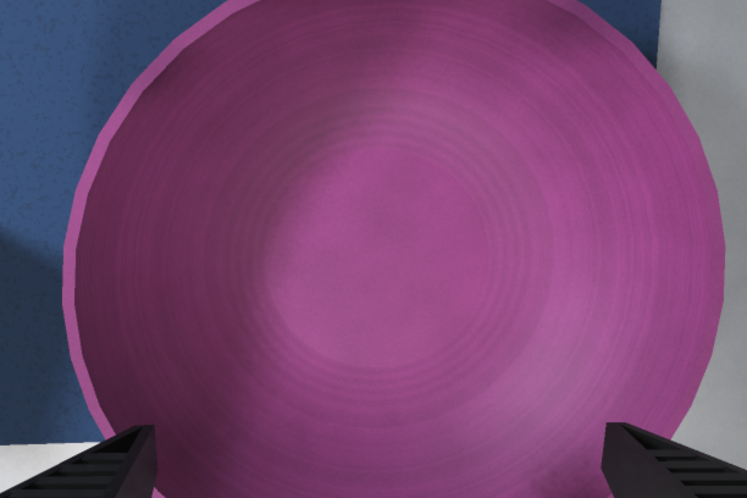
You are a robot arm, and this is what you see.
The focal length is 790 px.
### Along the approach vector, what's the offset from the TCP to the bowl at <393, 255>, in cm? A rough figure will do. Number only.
11

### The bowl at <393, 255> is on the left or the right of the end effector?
right

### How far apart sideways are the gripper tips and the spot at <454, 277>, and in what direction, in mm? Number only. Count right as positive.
32

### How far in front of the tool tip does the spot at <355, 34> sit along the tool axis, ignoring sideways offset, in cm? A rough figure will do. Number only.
9

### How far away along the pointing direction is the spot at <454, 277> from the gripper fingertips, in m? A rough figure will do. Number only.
0.11

